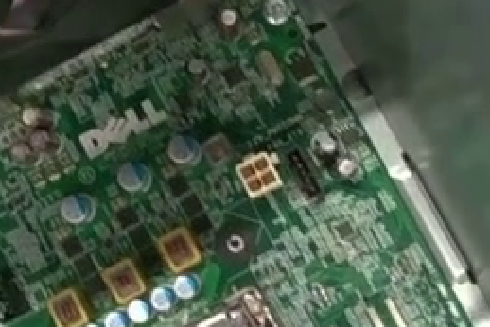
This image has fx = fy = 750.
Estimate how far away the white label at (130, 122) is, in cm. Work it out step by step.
True size ≈ 2.4 cm
Opposite edges: (84, 147), (156, 109)
Apparent size = sqrt((156 - 84)^2 + (147 - 109)^2) = 81 px
Distance from the camera = focal length * true size / apparent size = 750 * 2.4 / 81 = 22.2 cm
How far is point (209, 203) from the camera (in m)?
0.223
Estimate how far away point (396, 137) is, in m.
0.229
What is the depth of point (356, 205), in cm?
22.1
